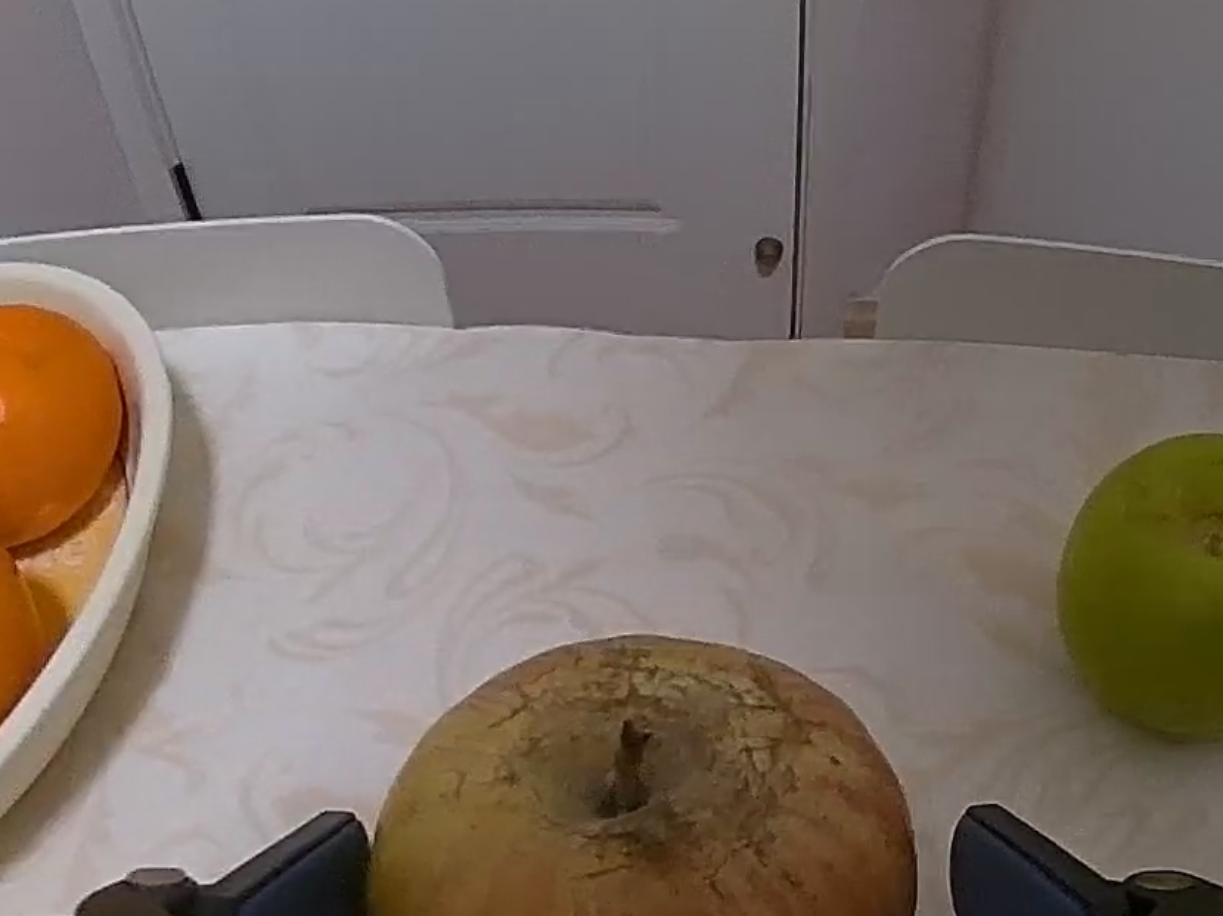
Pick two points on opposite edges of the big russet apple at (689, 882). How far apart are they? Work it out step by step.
True span ≈ 6.6 cm
Endpoints: (371, 882), (916, 882)
Apparent span = 916 - 371 = 545 px
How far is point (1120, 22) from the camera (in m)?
0.570
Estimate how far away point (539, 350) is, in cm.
25.9
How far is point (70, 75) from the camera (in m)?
1.039
